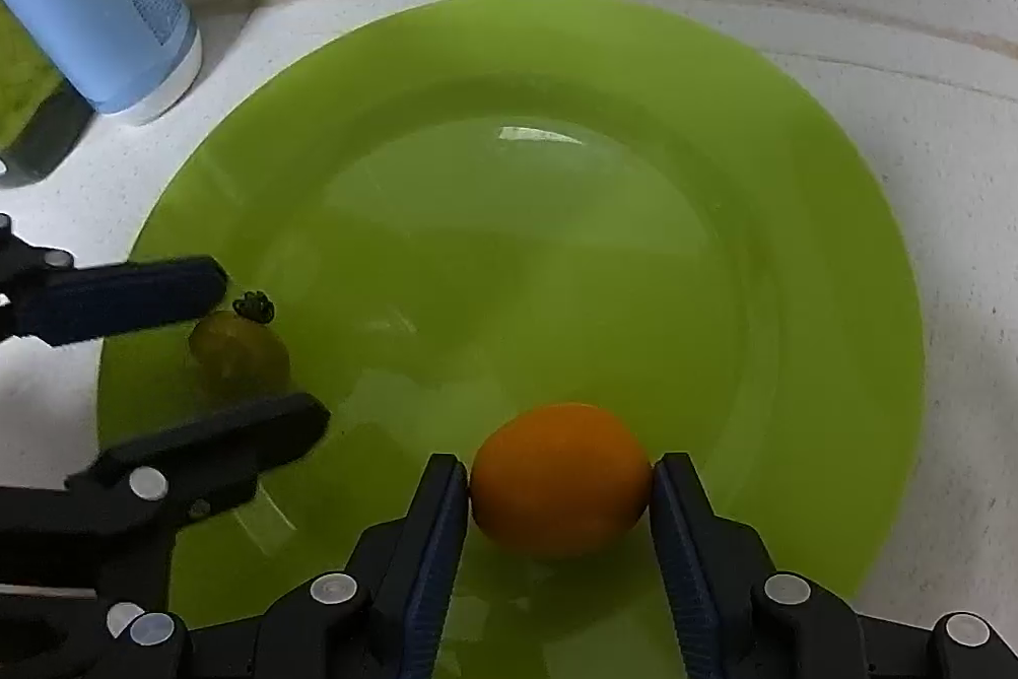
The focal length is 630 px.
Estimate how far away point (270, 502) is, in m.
0.140
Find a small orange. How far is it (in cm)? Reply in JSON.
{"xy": [557, 481], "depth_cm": 11.0}
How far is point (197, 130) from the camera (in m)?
0.212
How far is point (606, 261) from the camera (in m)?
0.160
